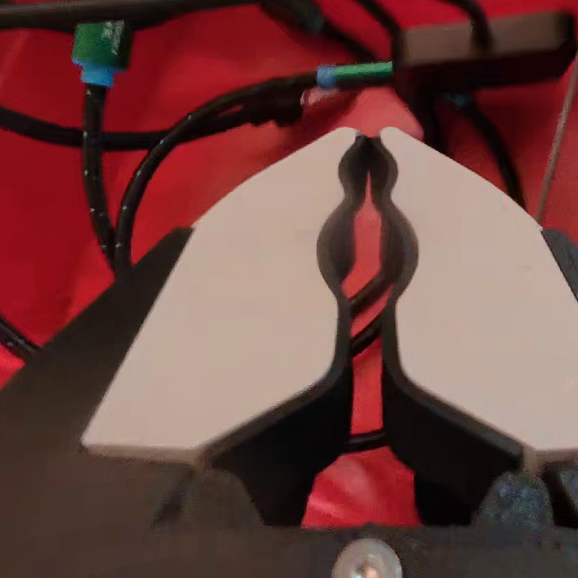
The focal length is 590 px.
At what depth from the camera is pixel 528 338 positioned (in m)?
0.08

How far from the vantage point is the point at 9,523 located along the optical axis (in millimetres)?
67

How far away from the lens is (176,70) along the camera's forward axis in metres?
0.30

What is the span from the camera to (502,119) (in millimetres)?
234

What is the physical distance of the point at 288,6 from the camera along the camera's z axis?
0.24 meters

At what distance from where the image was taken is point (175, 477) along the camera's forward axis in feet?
0.23

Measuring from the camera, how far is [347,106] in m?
0.26
